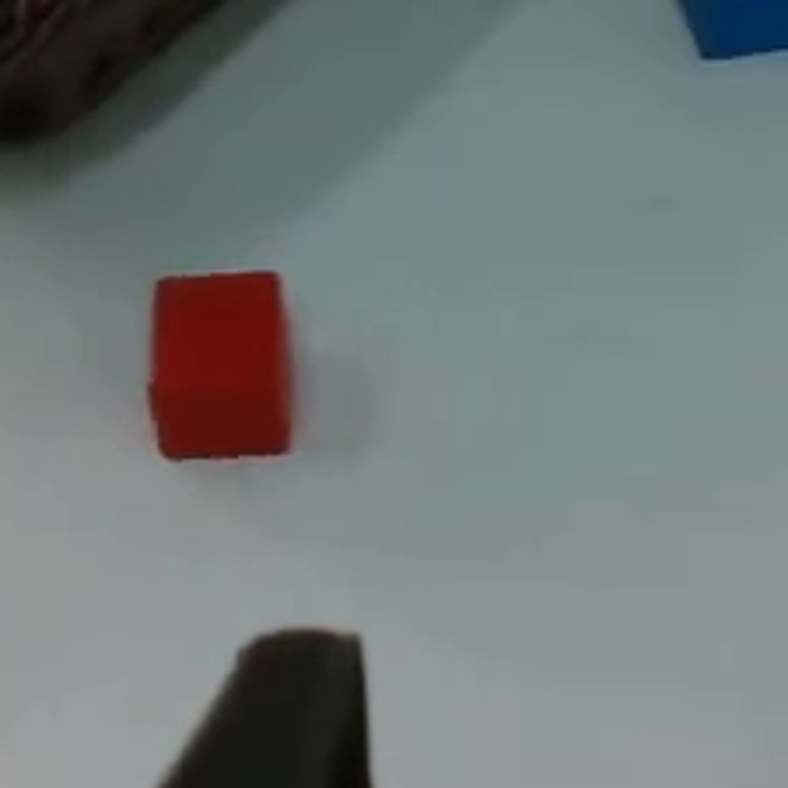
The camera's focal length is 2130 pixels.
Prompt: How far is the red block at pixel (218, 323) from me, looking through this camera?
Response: Roughly 46.1 cm.

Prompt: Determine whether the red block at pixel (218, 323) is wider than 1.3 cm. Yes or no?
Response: Yes

